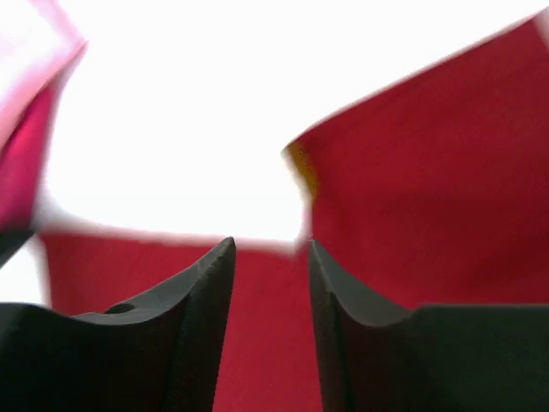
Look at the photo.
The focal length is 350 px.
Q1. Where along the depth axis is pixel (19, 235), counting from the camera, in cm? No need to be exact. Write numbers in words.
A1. forty-three centimetres

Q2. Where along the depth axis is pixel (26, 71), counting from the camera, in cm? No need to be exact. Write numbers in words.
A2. thirty-eight centimetres

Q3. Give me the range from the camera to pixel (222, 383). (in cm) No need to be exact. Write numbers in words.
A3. thirty-two centimetres

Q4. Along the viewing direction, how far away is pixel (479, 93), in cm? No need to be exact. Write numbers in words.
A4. twenty centimetres

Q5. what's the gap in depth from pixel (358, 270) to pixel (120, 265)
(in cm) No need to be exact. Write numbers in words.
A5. twelve centimetres

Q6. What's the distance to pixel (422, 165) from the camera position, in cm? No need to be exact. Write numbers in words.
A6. twenty-two centimetres

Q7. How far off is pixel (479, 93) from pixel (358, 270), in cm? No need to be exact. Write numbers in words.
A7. fourteen centimetres

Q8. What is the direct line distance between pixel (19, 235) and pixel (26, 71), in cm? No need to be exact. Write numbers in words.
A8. nineteen centimetres

